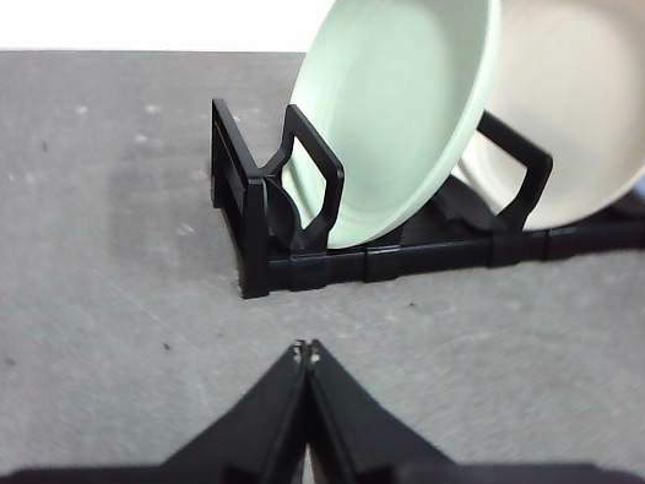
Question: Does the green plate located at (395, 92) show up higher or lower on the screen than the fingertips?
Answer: Higher.

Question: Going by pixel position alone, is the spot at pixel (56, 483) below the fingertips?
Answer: Yes.

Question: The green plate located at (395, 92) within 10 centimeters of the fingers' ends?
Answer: No.

